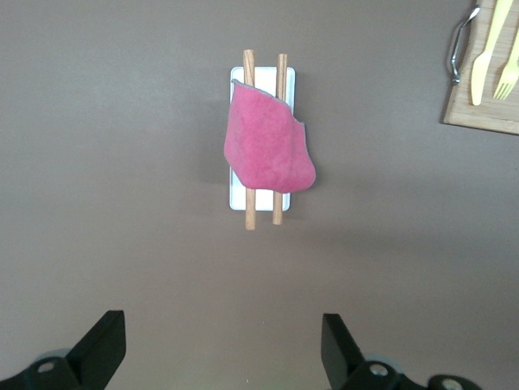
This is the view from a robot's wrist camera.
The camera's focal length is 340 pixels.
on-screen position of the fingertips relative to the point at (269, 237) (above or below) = Below
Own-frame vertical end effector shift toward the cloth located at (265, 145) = Up
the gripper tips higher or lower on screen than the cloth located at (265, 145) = Lower
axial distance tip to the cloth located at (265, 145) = 29.9 cm
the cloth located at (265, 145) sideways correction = Right: 3.6 cm
